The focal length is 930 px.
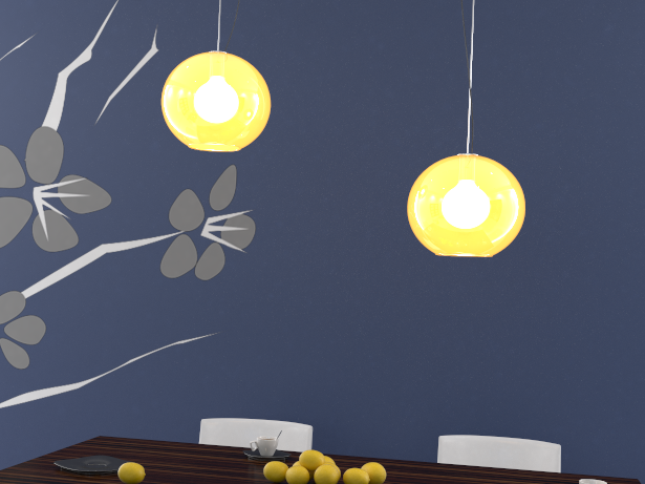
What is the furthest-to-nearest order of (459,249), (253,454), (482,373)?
(482,373), (253,454), (459,249)

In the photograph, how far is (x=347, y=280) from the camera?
449 centimetres

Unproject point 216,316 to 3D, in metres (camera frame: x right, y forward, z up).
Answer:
(-0.53, 4.61, -0.37)

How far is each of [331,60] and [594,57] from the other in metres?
1.22

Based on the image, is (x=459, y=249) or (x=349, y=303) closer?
(x=459, y=249)

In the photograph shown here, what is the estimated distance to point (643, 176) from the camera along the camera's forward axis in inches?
168

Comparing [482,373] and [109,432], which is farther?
[109,432]

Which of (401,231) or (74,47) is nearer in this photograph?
(401,231)

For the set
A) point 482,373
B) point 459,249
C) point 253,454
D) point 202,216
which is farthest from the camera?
point 202,216

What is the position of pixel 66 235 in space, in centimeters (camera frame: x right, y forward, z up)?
(-133, 479, 3)

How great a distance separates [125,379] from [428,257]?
165 cm

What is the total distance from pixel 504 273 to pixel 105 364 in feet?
6.72

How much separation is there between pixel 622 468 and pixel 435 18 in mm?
2252

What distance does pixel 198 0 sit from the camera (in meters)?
4.72

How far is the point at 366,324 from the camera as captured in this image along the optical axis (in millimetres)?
4465

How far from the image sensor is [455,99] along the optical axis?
4445 millimetres

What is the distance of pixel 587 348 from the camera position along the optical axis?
14.0 ft

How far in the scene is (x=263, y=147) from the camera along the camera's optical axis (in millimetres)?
4612

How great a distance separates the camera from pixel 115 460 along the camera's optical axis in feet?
10.2

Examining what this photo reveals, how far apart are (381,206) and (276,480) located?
1871 mm

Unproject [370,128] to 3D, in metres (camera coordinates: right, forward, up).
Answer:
(0.23, 4.52, 0.54)

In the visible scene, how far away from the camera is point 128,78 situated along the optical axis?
188 inches

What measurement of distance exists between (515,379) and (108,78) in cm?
253
